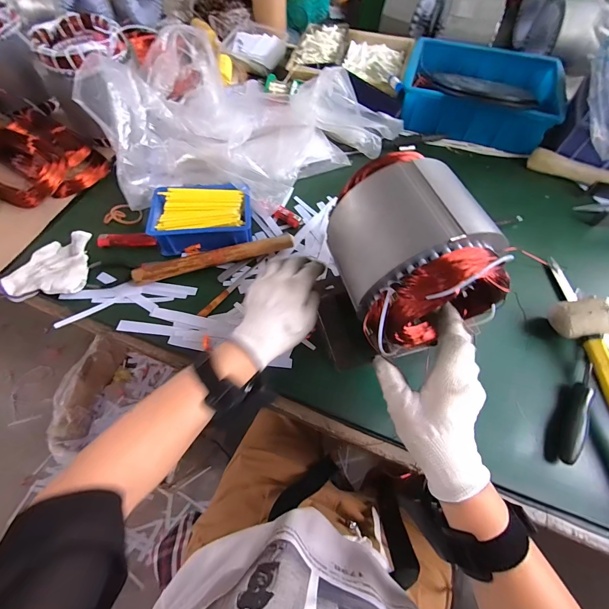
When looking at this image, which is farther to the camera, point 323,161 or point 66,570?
point 323,161

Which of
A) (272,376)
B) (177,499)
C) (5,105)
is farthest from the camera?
(177,499)

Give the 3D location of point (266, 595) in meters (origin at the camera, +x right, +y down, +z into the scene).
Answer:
(-0.025, 0.190, 0.207)

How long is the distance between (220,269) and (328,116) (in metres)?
0.360

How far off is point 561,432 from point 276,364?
0.346 metres

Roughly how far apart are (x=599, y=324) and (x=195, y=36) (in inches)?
30.19

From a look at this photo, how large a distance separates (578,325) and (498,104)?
0.424 metres

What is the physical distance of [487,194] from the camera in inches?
22.73

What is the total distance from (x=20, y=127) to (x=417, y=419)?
85.2 centimetres

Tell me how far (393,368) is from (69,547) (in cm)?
26.8

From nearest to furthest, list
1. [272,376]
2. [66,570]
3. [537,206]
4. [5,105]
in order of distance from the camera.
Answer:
[66,570]
[272,376]
[537,206]
[5,105]

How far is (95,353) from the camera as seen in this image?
37.15 inches

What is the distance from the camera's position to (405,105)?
61.9 cm

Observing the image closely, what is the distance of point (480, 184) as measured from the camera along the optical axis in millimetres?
595

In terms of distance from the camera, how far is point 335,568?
28.8cm

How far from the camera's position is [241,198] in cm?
48.5

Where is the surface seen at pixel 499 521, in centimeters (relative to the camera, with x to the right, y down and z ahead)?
(14.6, 16.3, 23.8)

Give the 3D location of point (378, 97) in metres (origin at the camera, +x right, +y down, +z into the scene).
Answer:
(0.158, -0.440, 0.659)

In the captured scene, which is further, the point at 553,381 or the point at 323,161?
the point at 323,161

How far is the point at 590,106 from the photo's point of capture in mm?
513

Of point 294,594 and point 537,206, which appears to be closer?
point 294,594

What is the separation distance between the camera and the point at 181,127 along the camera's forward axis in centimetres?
54.8

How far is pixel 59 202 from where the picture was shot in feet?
1.807
